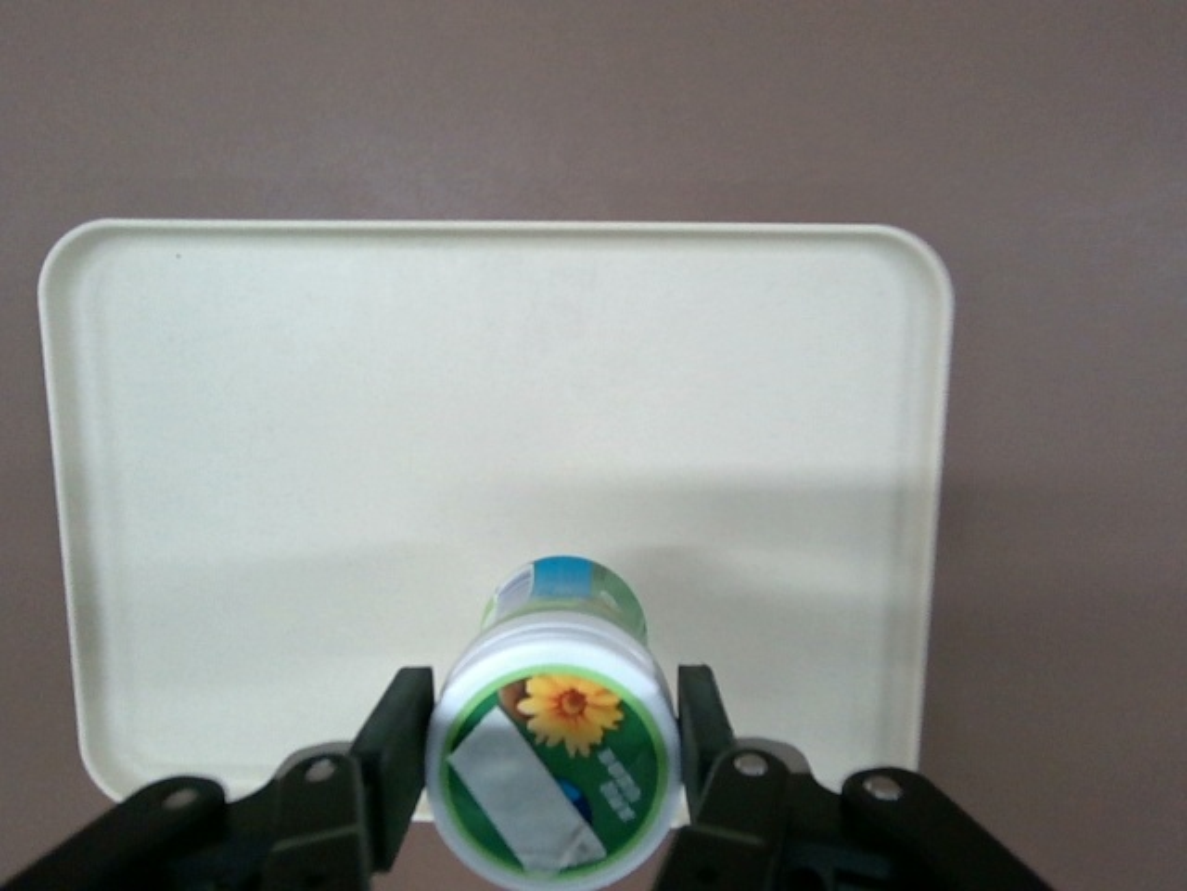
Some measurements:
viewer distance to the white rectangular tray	12.6 in
